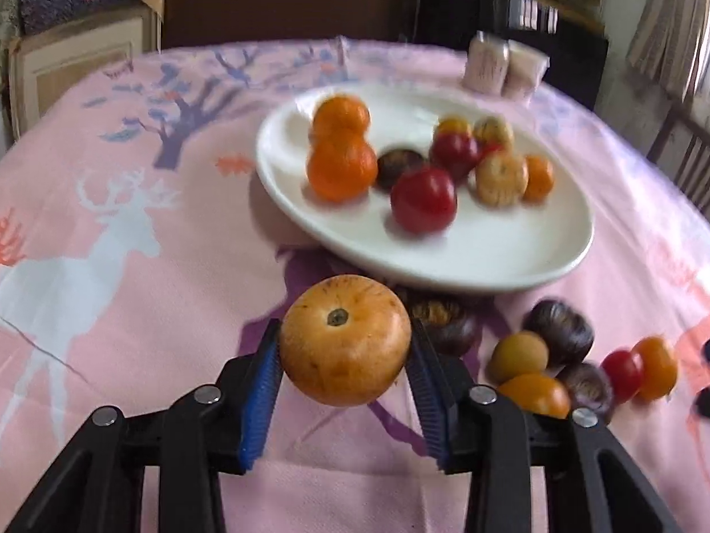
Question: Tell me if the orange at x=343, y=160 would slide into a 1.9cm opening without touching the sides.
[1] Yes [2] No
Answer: [2]

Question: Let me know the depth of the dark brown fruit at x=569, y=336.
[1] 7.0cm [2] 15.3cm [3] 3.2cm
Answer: [2]

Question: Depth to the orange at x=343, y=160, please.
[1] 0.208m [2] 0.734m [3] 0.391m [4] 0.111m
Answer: [1]

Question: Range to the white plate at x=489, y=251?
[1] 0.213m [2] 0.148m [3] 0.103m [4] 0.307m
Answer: [1]

